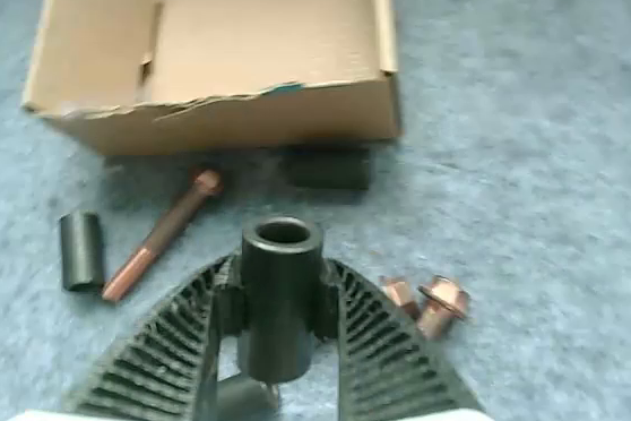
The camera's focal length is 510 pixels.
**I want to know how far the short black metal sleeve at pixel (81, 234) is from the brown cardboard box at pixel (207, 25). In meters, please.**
~0.124 m

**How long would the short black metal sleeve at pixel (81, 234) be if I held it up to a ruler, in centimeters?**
close to 3.5 cm

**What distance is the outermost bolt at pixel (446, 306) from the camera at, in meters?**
Roughly 0.183 m.

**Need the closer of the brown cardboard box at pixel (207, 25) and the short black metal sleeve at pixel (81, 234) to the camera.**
The nearer one is the short black metal sleeve.

